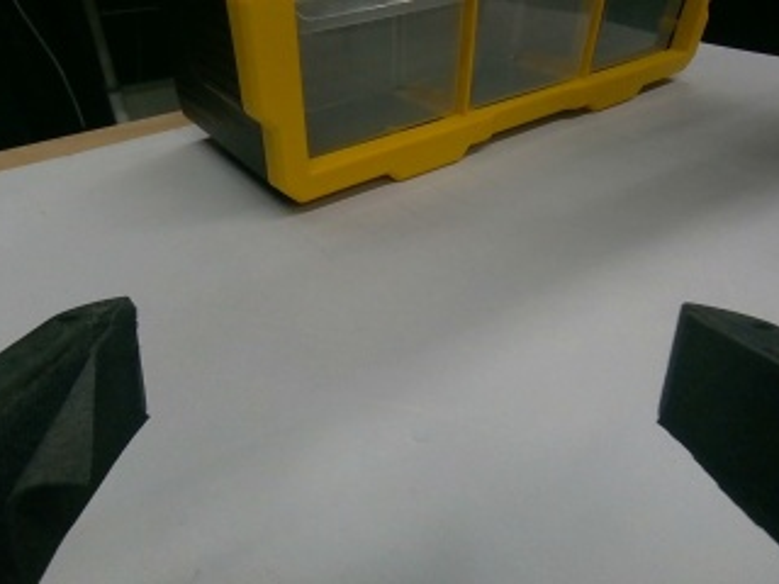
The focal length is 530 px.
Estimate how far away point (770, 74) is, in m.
0.452
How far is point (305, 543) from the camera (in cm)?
14.7
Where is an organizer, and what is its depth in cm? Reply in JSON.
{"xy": [346, 91], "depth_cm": 28.0}
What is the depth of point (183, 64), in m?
0.324
